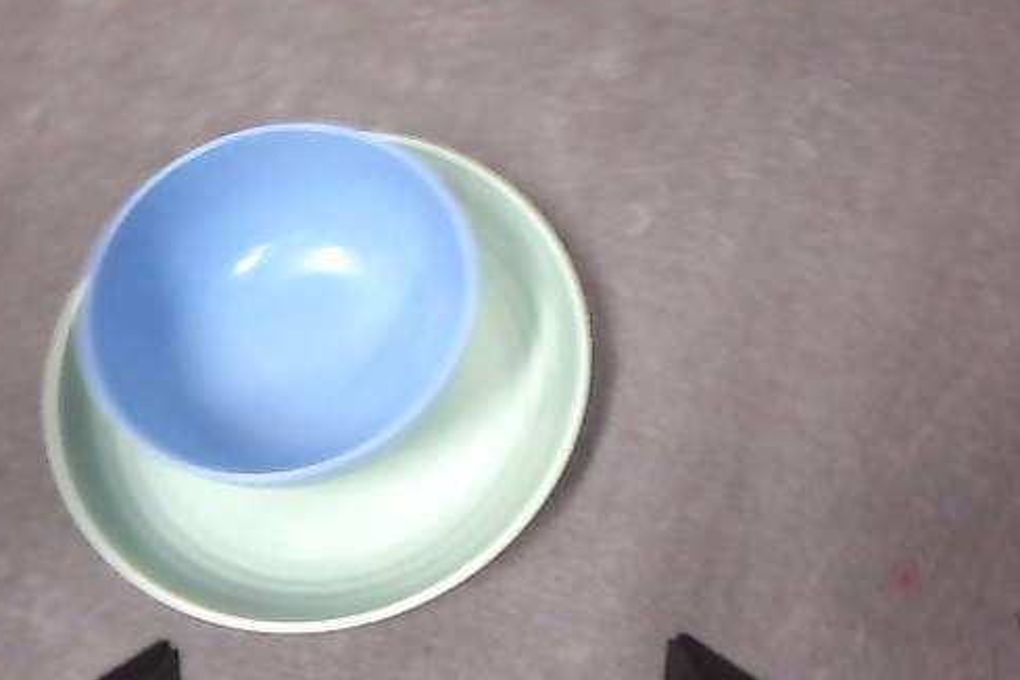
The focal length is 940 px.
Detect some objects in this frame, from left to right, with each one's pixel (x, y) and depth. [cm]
- blue bowl: [276, 303], 38.6 cm
- light green plate: [386, 535], 34.6 cm

